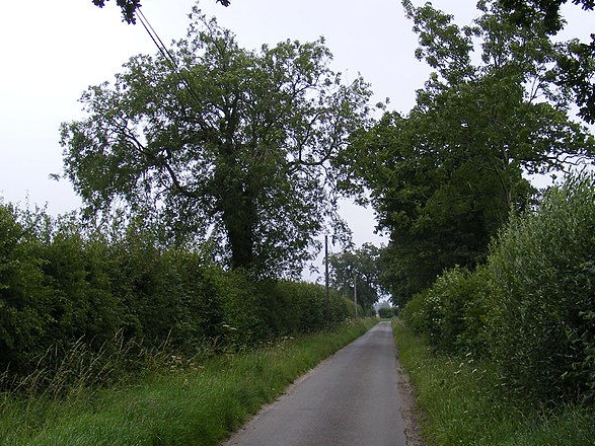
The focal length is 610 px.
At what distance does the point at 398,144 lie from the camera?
23884 millimetres

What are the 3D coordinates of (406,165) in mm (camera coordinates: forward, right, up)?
(24496, 4419, 2313)

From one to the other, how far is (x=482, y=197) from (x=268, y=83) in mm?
10330

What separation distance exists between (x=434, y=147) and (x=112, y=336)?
15.0 meters

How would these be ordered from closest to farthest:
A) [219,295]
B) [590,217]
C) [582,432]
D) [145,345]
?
[582,432] → [590,217] → [145,345] → [219,295]

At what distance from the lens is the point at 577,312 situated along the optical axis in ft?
21.1

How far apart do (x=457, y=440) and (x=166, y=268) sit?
8.54 m

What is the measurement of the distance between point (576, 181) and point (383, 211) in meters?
20.9

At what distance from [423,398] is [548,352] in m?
5.09

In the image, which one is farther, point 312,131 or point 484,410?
point 312,131

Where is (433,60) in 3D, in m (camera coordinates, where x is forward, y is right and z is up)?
(20.51, 4.60, 5.51)

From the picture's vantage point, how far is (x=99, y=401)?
27.5ft

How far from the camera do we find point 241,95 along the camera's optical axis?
2650 centimetres

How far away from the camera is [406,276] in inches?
1359

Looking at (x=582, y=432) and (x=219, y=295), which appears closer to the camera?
(x=582, y=432)

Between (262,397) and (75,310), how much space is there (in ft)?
14.1

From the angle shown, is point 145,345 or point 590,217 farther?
point 145,345

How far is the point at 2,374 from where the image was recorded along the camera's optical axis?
26.2 ft

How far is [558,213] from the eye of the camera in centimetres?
730

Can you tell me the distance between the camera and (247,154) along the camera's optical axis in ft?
82.4

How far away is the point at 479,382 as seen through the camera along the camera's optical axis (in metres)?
9.96

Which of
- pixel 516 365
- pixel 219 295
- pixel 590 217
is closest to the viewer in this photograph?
pixel 590 217

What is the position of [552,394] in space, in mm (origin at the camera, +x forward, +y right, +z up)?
(6956, 2926, -1967)
